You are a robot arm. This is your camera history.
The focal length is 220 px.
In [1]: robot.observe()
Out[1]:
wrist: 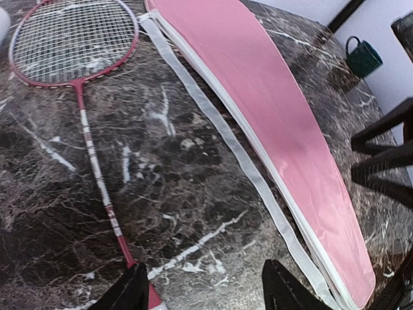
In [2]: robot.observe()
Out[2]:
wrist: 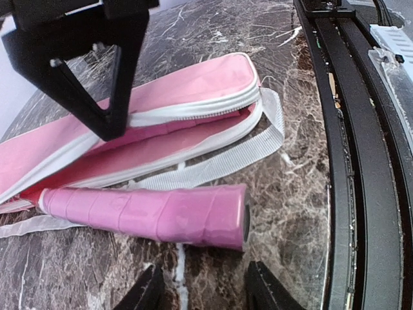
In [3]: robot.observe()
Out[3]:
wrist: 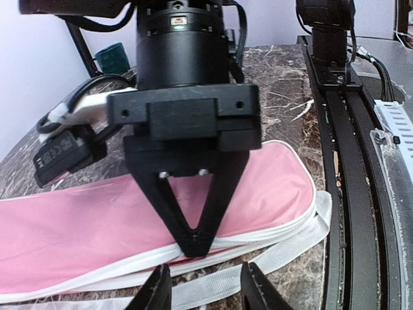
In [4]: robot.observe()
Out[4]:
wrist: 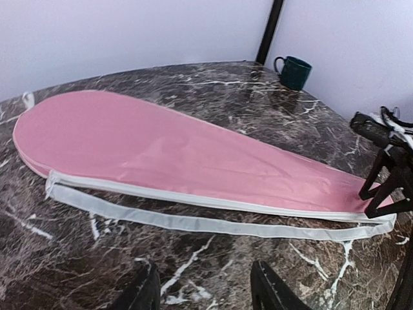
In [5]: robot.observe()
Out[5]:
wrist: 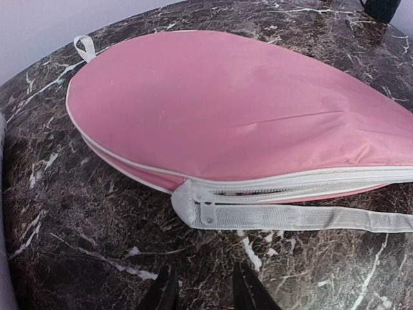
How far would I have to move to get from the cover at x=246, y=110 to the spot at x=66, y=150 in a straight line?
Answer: 0.169m
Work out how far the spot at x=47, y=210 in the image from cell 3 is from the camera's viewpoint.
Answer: 0.222m
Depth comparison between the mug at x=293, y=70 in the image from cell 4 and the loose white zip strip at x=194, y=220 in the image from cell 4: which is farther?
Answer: The mug
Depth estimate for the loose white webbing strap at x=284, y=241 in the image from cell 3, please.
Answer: 0.144m
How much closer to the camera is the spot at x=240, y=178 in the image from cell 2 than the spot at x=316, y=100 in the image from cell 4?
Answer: 0.481m
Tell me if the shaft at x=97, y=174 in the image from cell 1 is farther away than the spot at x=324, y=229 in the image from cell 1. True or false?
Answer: False
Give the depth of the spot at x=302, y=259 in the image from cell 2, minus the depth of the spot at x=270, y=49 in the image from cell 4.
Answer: -0.708m
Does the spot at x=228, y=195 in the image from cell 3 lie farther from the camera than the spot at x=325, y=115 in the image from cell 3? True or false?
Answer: False
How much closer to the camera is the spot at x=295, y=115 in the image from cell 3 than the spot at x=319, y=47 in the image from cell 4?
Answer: 0.380m
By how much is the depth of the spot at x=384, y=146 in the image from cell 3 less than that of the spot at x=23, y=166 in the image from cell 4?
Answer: 0.086m
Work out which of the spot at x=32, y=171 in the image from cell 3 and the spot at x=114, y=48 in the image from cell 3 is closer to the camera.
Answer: The spot at x=32, y=171 in the image from cell 3
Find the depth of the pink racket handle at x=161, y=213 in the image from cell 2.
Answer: 0.101m
